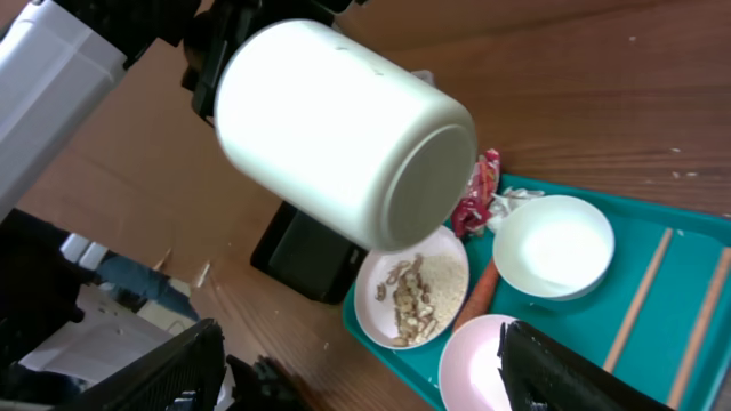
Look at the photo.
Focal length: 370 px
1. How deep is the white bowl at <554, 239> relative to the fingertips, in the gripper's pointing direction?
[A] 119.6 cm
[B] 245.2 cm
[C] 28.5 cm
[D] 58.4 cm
C
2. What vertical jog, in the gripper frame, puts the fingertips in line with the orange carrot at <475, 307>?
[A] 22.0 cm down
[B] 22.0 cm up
A
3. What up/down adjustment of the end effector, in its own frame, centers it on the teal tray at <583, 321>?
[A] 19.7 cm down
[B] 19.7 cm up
A
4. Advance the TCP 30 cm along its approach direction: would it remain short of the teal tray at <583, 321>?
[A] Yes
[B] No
B
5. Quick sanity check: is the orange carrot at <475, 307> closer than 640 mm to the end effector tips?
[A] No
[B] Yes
B
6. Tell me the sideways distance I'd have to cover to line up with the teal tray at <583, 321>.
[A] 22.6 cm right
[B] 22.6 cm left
A
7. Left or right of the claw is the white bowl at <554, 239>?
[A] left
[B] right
B
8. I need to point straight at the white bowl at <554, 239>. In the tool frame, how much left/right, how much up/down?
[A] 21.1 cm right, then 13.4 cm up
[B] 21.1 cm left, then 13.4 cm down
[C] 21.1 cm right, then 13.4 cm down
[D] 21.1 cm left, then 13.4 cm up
C
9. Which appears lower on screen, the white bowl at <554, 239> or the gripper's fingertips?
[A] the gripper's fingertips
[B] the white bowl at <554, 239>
A
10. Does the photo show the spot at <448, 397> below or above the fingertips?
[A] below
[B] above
A
